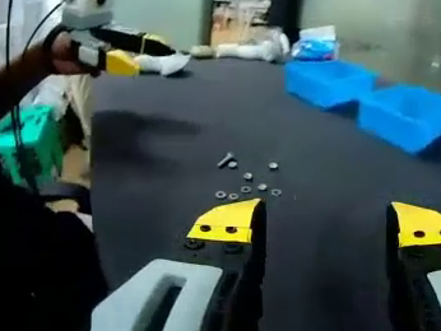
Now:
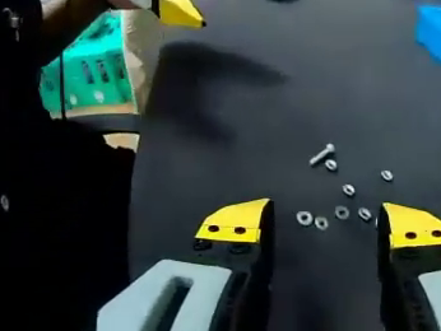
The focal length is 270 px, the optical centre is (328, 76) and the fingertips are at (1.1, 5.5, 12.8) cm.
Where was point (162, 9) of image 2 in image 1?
[109, 62]
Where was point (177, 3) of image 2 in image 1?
[120, 57]
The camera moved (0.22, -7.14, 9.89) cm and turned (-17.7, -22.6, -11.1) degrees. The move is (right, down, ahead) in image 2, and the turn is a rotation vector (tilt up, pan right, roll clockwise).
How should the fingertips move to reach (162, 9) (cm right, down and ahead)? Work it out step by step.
Same point in image 1: (109, 62)
Lens distortion: too large to triangulate
Depth by eye ~ 19.0 cm
Right of the camera ~ -13.9 cm
Down from the camera ~ -5.6 cm
From the fingertips = (right, down, depth) - fingertips = (-13.9, -5.6, 19.0) - (1.1, 5.5, 12.8) = (-15.0, -11.1, 6.2) cm
Between the fingers? no
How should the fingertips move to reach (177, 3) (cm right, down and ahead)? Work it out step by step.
Same point in image 1: (120, 57)
Lens distortion: too large to triangulate
Depth by eye ~ 18.6 cm
Right of the camera ~ -12.0 cm
Down from the camera ~ -5.9 cm
From the fingertips = (right, down, depth) - fingertips = (-12.0, -5.9, 18.6) - (1.1, 5.5, 12.8) = (-13.1, -11.4, 5.8) cm
Between the fingers? no
